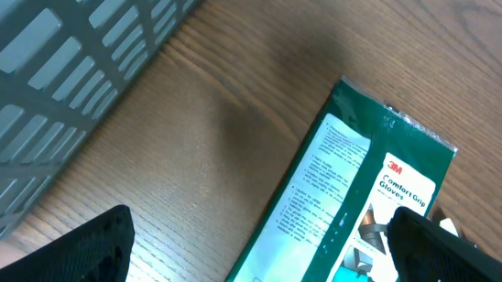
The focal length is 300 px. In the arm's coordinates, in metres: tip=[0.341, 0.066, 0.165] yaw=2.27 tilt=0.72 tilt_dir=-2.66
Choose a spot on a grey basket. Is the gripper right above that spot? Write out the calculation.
Grey basket: at (72, 13)
Going straight down, the gripper lands at: (219, 203)
Error right in the image ≈ -0.072 m
Error up in the image ≈ 0.078 m
Image right, in the arm's axes = (cos(yaw), sin(yaw)) = (cos(2.27), sin(2.27)) = (-0.644, 0.765)
Image up, in the arm's axes = (-sin(yaw), cos(yaw)) = (-0.765, -0.644)
Move = error right * image right + error up * image up = -0.072 * (-0.644, 0.765) + 0.078 * (-0.765, -0.644) = (-0.013, -0.105) m
New position = tip + move = (0.341, 0.066) + (-0.013, -0.105) = (0.328, -0.039) m
Length of the move = sqrt((-0.013)^2 + (-0.105)^2) = 0.106 m
Lined up (within 0.02 m)? 0.106 >= 0.02, so no
